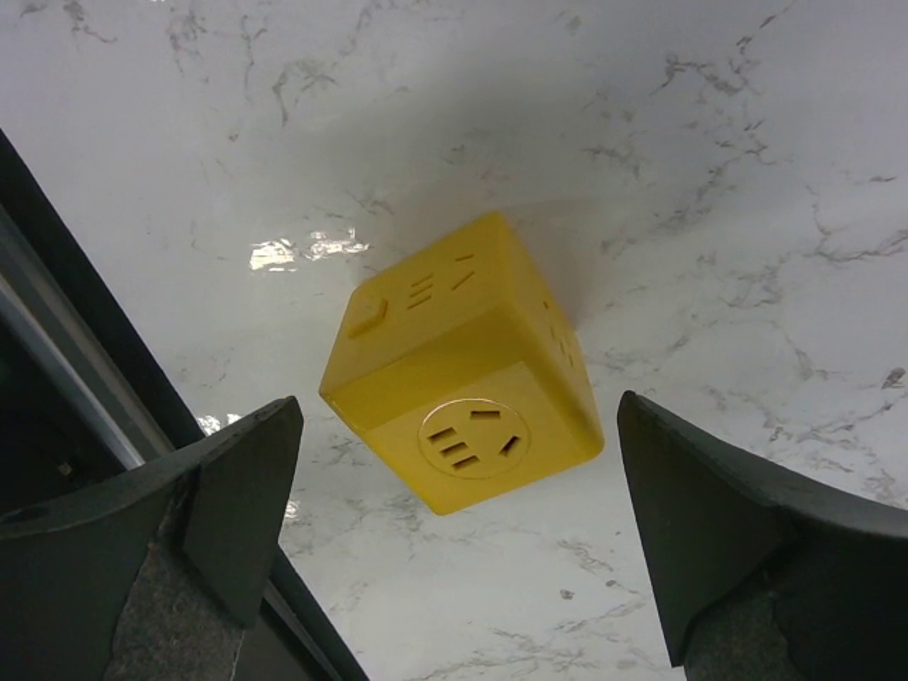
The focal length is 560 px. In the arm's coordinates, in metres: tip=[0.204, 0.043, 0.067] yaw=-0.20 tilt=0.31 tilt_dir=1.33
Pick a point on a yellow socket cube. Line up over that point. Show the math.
Yellow socket cube: at (456, 372)
Spot straight below the gripper: (455, 411)
Gap right in the image ≈ 0.000 m
Gap up in the image ≈ 0.014 m
Image right, in the arm's axes = (cos(yaw), sin(yaw)) = (cos(-0.20), sin(-0.20)) = (0.980, -0.199)
Image up, in the arm's axes = (-sin(yaw), cos(yaw)) = (0.199, 0.980)
Move = gap right × image right + gap up × image up = 0.000 × (0.980, -0.199) + 0.014 × (0.199, 0.980) = (0.003, 0.014) m
Target = tip + move = (0.204, 0.043) + (0.003, 0.014) = (0.207, 0.057) m
Length of the move = √(0.003² + 0.014²) = 0.014 m
Already lined up (within 0.02 m)? 0.014 < 0.02, so yes
